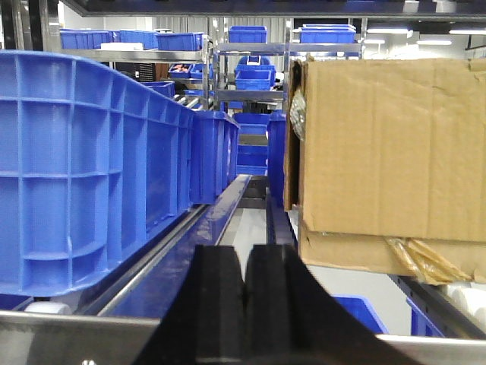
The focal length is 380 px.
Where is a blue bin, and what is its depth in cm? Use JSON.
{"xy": [95, 146], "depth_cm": 27.9}
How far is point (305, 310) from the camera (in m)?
0.08
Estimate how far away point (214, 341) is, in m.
0.07
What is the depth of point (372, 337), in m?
0.07
